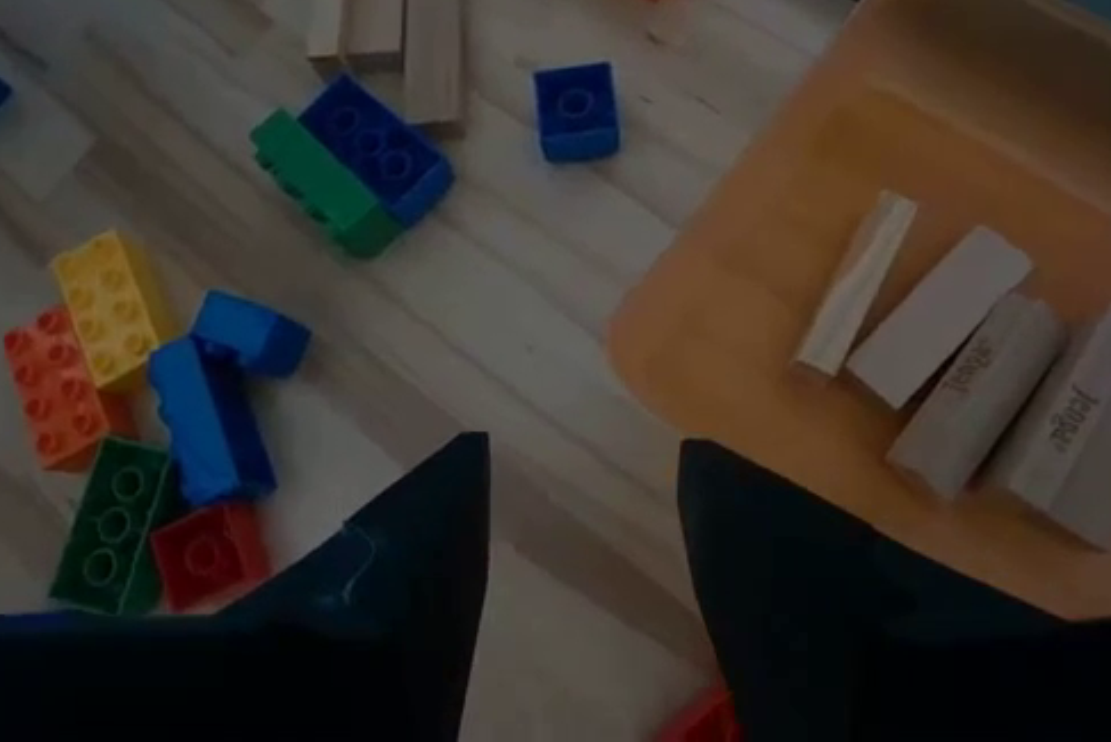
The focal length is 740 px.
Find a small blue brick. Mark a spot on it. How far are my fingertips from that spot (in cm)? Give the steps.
Where the fingertips would meet: pixel (593, 460), depth ≈ 10.9 cm
Small blue brick: pixel (386, 151), depth ≈ 30.3 cm
Ahead = object depth − fingertip depth = 30.3 − 10.9 = 19.4 cm
Right of the fingertips ≈ -6.6 cm
Down from the fingertips ≈ -9.3 cm
Straight-line distance = √(ahead² + right² + down²) = √(19.4² + (-6.6)² + (-9.3)²) = 22.5 cm
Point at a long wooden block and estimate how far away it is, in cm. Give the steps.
Pixel: (984, 265)
Edge pixels: (870, 387), (1007, 243)
Span in the image = √((1007 − 870)² + (387 − 243)²) = 199 px
Real span ≈ 7.4 cm
Distance from the camera = focal length × real span ÷ span in the image = 740 × 7.4 ÷ 199 = 27.5 cm
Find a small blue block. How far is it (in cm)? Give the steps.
Pixel: (578, 126)
Edge pixels: (571, 66), (583, 161)
Span in the image = √((583 − 571)² + (161 − 66)²) = 96 px
Real span ≈ 3.8 cm
Distance from the camera = focal length × real span ÷ span in the image = 740 × 3.8 ÷ 96 = 29.3 cm
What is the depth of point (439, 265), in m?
0.31
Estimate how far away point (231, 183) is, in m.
0.34
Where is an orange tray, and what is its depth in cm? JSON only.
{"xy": [984, 103], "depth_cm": 28.8}
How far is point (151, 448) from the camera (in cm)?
28.3
